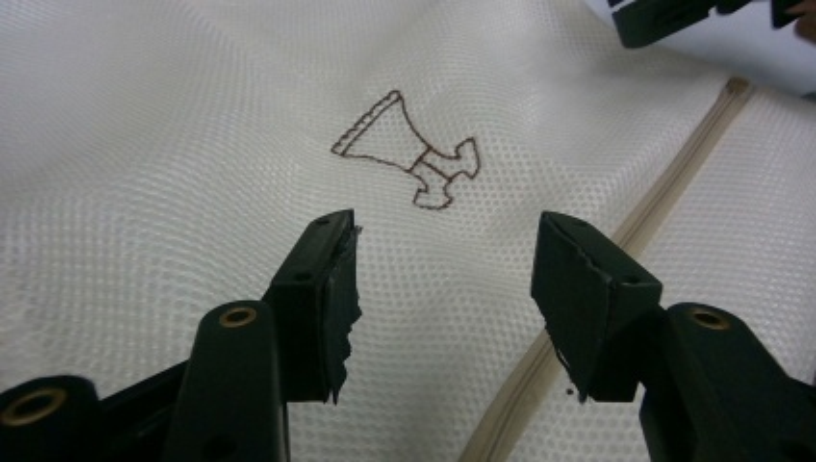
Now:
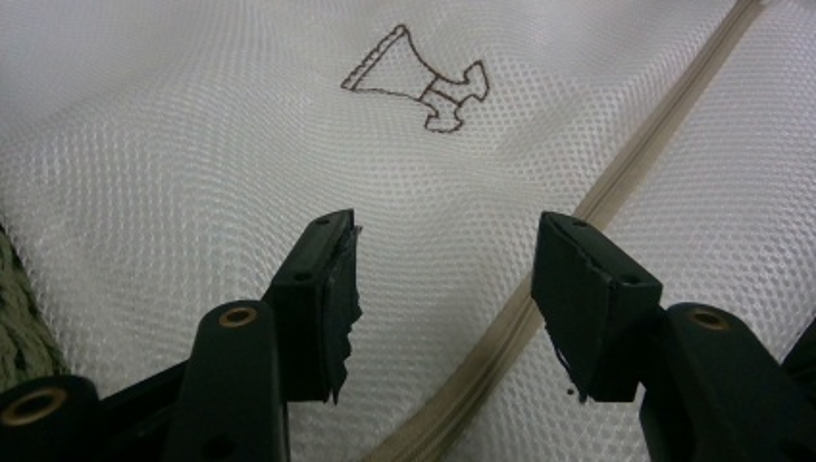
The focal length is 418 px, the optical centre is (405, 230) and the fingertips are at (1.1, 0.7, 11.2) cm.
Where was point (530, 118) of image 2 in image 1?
[519, 201]
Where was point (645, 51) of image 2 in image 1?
[633, 141]
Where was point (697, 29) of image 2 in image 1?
[682, 122]
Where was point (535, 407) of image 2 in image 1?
out of view
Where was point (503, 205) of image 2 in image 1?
[489, 295]
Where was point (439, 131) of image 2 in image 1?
[428, 208]
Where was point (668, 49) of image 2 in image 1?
[655, 140]
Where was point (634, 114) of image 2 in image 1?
[620, 207]
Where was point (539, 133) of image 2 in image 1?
[527, 219]
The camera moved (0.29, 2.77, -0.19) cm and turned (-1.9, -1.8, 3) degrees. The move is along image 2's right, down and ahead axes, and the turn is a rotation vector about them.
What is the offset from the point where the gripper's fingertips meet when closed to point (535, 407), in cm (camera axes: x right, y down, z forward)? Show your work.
In image 1: out of view, so can't triangulate
Estimated depth ≈ 14.0 cm
Right of the camera = (x - centre x) * depth / focal length = (535 - 405) * 14.0 / 418 = 4.4 cm
Down from the camera = (y - centre y) * depth / focal length = (407 - 230) * 14.0 / 418 = 5.9 cm
From the fingertips = (right, down, depth) - fingertips = (4.4, 5.9, 14.0) - (1.1, 0.7, 11.2) = (3.3, 5.2, 2.8) cm
Between the fingers? no
